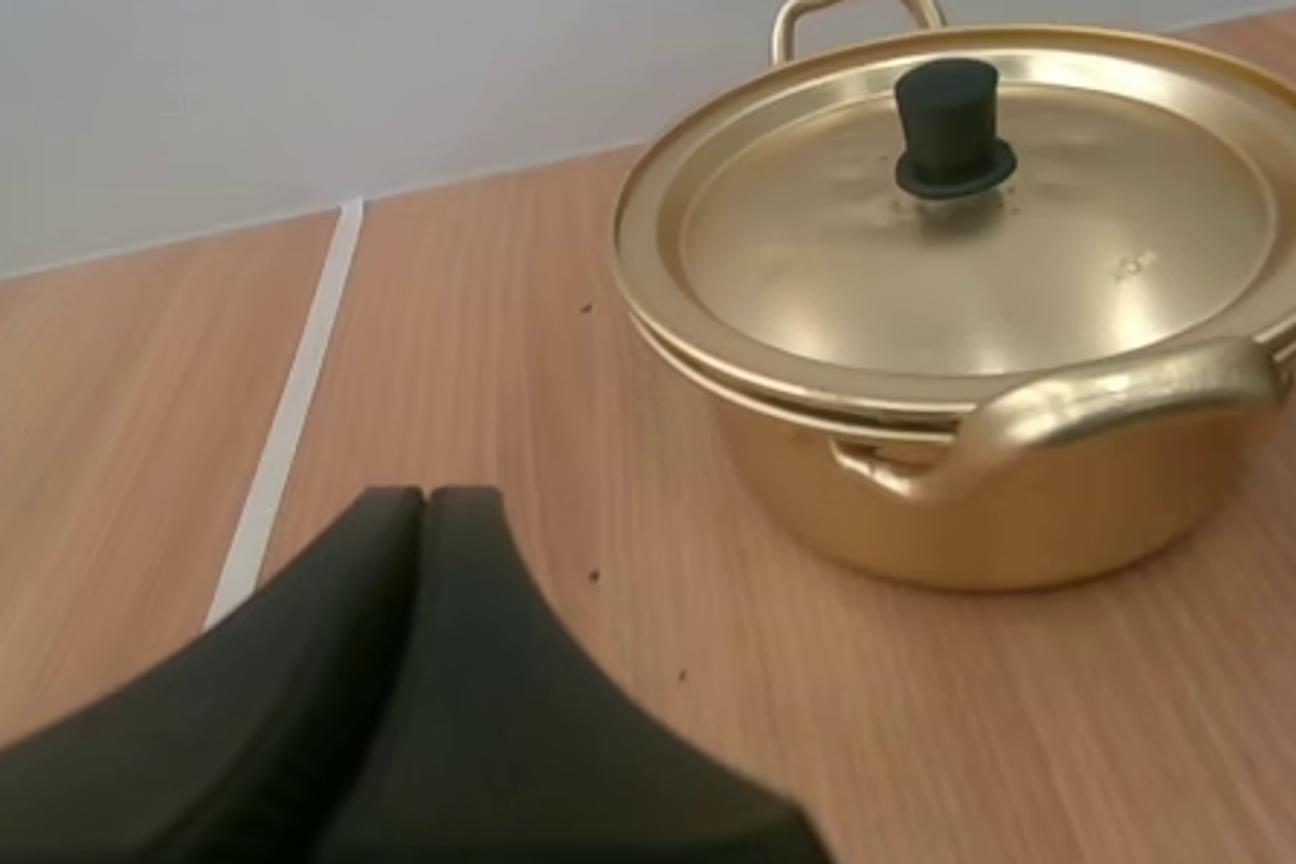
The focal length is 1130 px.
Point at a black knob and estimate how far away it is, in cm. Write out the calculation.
Pixel: (946, 129)
Edge pixels: (953, 58), (957, 198)
Size in the image = √((957 - 953)² + (198 - 58)²) = 140 px
True size ≈ 3.2 cm
Distance from the camera = focal length · true size / size in the image = 1130 · 3.2 / 140 = 25.8 cm
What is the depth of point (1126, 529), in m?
0.239
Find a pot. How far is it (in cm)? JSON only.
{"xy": [975, 453], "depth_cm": 19.6}
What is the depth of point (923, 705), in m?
0.240
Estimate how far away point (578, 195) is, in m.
0.470
